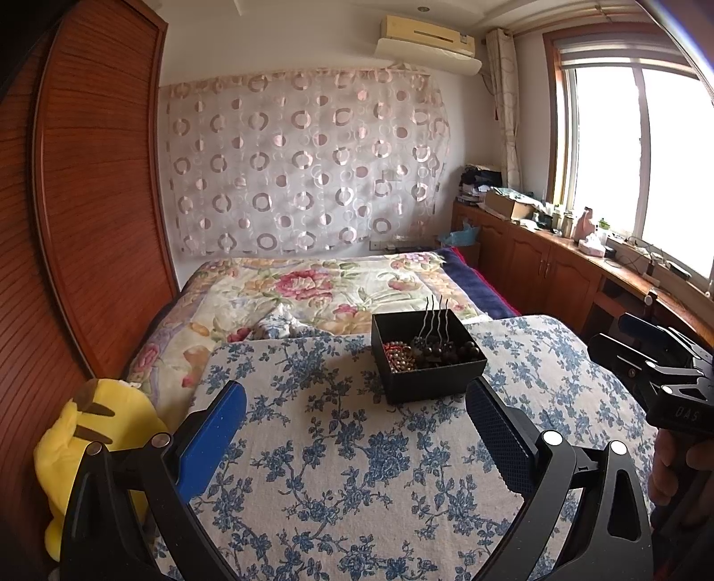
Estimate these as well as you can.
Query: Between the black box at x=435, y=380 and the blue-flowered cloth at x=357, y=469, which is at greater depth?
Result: the black box
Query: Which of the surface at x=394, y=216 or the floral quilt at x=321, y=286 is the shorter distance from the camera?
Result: the floral quilt at x=321, y=286
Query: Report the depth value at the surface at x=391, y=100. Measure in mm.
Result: approx. 1674 mm
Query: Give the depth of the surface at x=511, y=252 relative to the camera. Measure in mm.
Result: approx. 1595 mm
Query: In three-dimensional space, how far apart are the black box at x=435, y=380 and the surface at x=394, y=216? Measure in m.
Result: approx. 2.014 m
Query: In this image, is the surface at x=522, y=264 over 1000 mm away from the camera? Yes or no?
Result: yes
